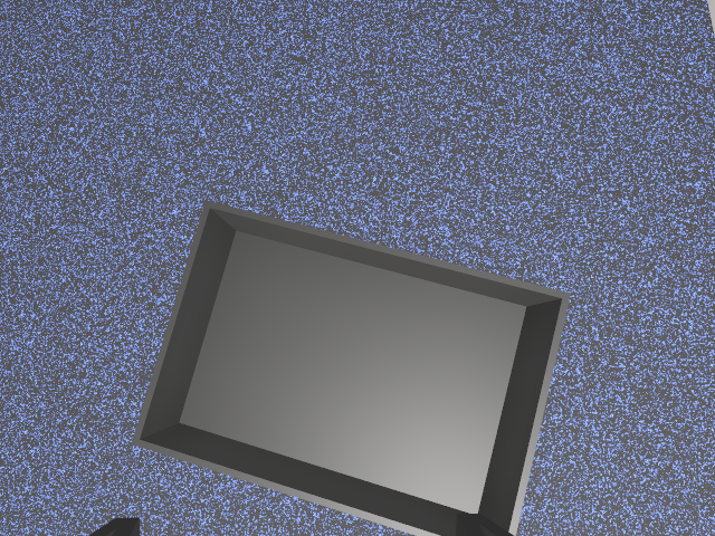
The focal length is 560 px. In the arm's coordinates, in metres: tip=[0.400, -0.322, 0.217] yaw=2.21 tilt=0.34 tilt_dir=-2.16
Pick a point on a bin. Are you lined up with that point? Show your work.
Bin: pixel (353, 373)
Going straight down, the gripper lands at: (345, 398)
Error right in the picture ≈ 0.006 m
Error up in the picture ≈ 0.016 m
Picture right, in the arm's axes = (cos(yaw), sin(yaw)) = (cos(2.21), sin(2.21)) = (-0.597, 0.803)
Picture up, in the arm's axes = (-sin(yaw), cos(yaw)) = (-0.803, -0.597)
Move = error right × picture right + error up × picture up = 0.006 × (-0.597, 0.803) + 0.016 × (-0.803, -0.597) = (-0.016, -0.005) m
Goal = tip + move = (0.400, -0.322) + (-0.016, -0.005) = (0.384, -0.327) m
Distance to move = √((-0.016)² + (-0.005)²) = 0.017 m
Lined up (within 0.02 m)? 0.017 < 0.02, so yes
